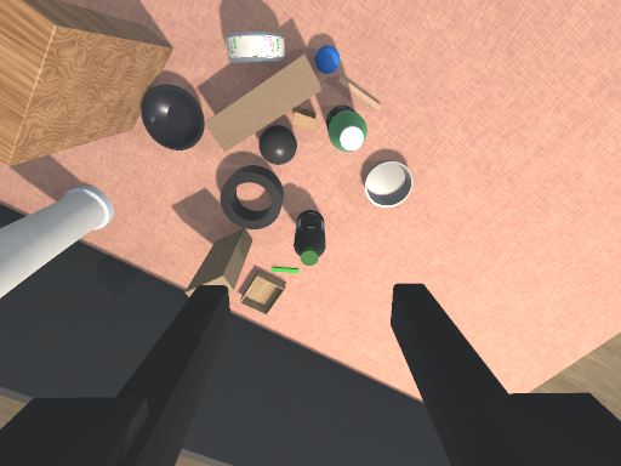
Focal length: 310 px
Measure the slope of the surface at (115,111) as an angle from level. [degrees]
90 deg
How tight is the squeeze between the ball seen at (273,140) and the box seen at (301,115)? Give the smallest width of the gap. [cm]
1.8 cm
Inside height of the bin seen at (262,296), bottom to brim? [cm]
2.6 cm
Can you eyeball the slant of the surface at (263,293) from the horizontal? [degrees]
0 deg
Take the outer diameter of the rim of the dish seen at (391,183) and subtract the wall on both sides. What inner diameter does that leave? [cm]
8.2 cm
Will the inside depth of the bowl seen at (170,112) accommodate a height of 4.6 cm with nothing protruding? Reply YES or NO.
NO
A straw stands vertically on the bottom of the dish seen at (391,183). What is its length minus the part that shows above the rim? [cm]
2.7 cm
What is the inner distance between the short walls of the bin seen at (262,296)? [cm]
8.4 cm
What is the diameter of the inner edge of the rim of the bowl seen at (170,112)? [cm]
9.8 cm
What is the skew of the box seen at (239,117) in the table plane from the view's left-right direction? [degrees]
31 deg
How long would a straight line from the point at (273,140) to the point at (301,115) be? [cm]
6.6 cm
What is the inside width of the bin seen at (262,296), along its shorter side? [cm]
6.6 cm
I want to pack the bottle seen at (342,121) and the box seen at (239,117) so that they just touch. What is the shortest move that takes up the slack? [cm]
3.8 cm
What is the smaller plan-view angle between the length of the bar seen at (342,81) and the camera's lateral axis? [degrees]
32 deg
